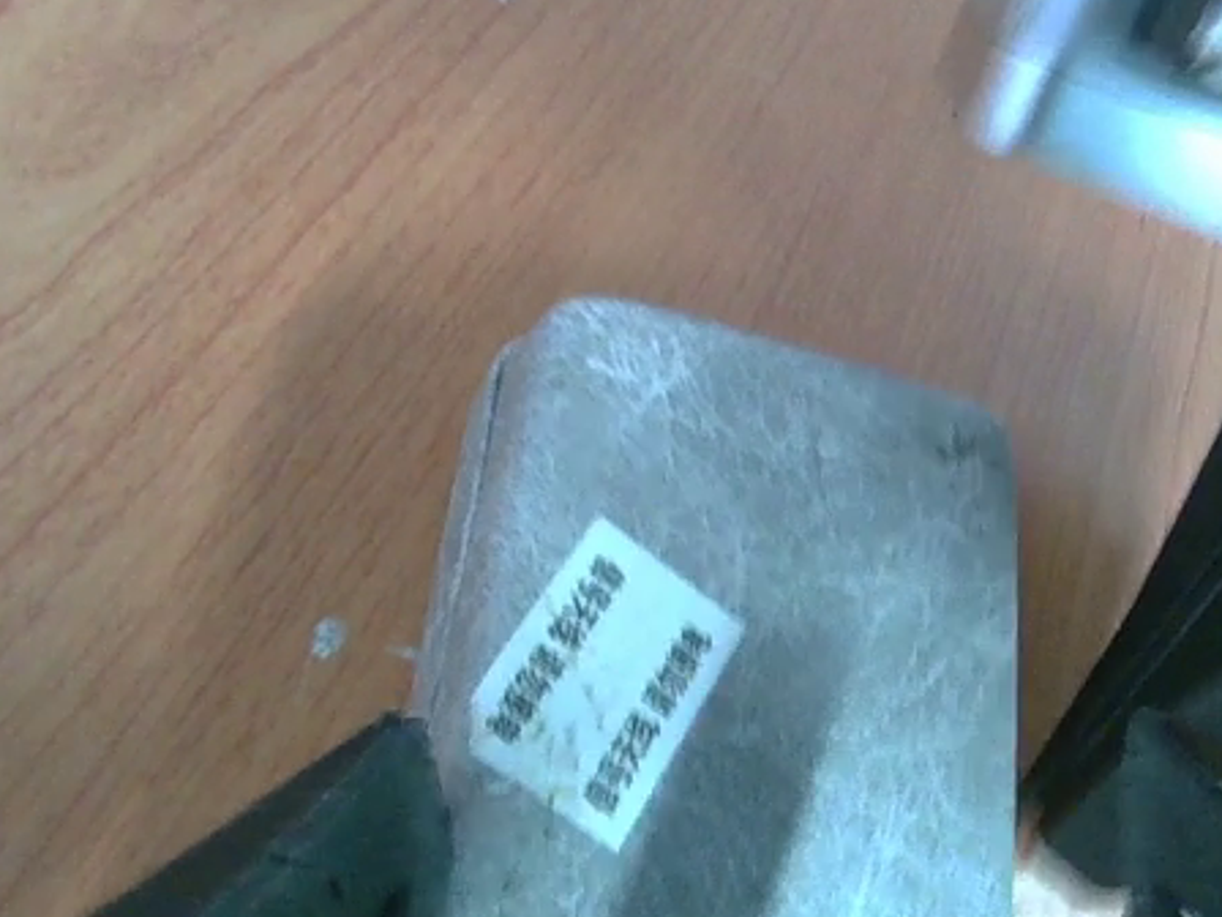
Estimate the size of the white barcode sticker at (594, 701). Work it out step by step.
True span ~ 2.6 cm
Endpoints: (530, 794), (681, 576)
Span in the image = sqrt((681 - 530)**2 + (794 - 576)**2) = 265 px
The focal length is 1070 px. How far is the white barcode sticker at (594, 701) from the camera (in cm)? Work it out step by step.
Depth = focal length * true span / span in the image = 1070 * 2.6 / 265 = 10.5 cm
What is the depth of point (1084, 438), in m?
0.191
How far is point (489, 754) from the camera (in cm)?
9.9
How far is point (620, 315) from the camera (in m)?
0.120
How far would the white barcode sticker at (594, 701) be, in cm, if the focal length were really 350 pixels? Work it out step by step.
Depth = focal length * true span / span in the image = 350 * 2.6 / 265 = 3.4 cm
